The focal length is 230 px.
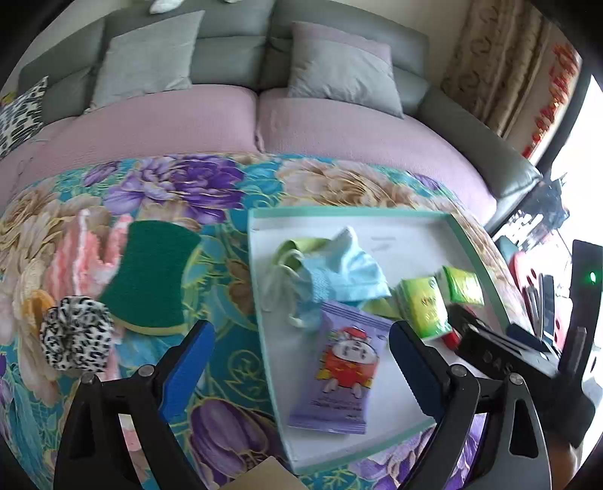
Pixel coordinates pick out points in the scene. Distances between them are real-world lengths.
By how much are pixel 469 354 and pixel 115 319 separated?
9.57 inches

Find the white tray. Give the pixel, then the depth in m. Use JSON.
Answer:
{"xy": [411, 226], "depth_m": 0.292}

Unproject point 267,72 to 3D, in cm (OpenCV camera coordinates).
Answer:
(-12.4, -69.7, 64.8)

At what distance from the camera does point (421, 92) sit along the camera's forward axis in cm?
76.3

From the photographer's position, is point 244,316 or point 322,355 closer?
point 322,355

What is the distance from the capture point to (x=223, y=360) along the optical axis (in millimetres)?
164

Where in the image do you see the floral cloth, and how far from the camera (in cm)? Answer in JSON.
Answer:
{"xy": [196, 189], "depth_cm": 26.1}

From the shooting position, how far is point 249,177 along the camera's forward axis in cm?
29.0

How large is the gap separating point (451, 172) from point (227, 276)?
61.3 cm

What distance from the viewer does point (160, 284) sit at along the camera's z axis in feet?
0.507

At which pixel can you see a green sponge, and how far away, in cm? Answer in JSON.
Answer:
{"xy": [151, 275], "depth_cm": 15.4}

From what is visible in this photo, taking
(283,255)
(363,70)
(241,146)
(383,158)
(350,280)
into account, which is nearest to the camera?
(350,280)

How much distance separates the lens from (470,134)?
630 mm

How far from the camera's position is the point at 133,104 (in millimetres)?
404

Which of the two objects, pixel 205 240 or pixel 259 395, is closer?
pixel 259 395

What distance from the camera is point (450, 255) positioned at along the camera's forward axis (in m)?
0.277

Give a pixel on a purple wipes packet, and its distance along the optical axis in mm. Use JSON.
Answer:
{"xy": [341, 371], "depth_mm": 147}

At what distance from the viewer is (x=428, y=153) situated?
0.501 m

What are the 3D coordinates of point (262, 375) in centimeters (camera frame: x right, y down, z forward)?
(-2.9, 9.1, 16.4)

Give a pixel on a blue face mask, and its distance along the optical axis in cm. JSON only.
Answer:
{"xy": [339, 271], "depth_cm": 18.3}

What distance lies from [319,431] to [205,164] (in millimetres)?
344

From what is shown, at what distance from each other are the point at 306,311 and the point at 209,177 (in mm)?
219
